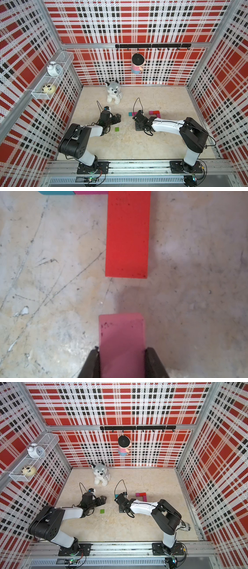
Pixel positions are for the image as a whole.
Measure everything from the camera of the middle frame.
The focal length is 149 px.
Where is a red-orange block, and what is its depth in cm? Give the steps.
Position in the image: (126, 231)
Edge pixels: (106, 229), (149, 231)
Size in the image = √((149 − 106)² + (231 − 229)²) = 43 px
True size ≈ 2.9 cm
Distance = focal length × true size ÷ size in the image = 149 × 2.9 ÷ 43 = 10.0 cm
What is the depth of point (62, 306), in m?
0.124
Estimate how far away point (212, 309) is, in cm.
10.9
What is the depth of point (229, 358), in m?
0.108
